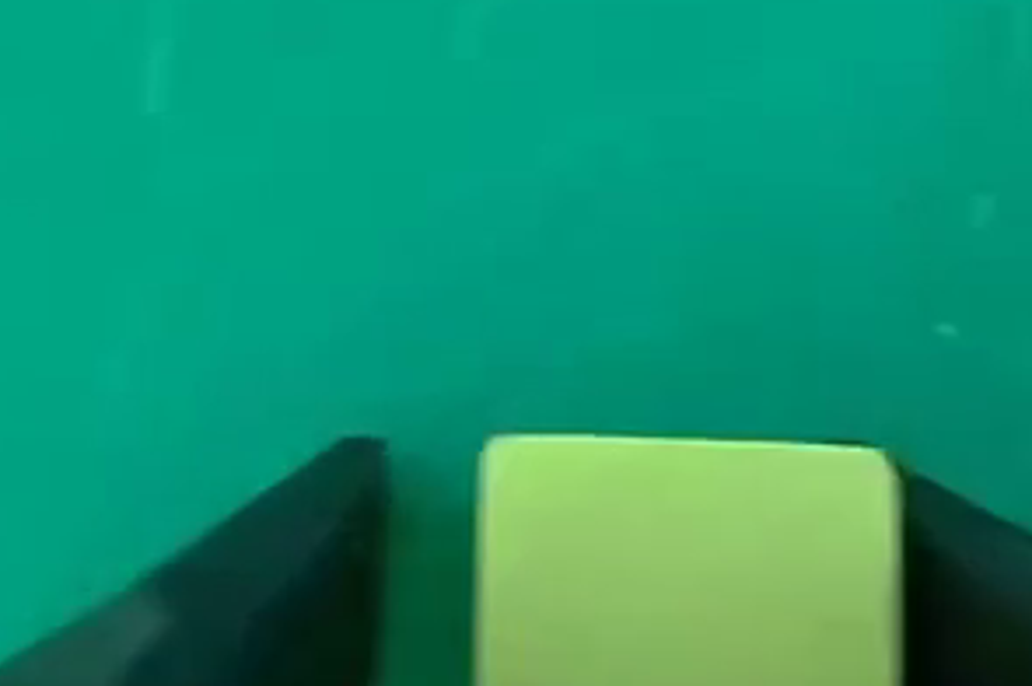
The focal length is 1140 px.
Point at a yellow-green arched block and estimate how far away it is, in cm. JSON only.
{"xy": [687, 582], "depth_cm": 8.1}
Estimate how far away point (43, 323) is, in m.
0.114
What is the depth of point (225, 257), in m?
0.114
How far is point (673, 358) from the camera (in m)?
0.111
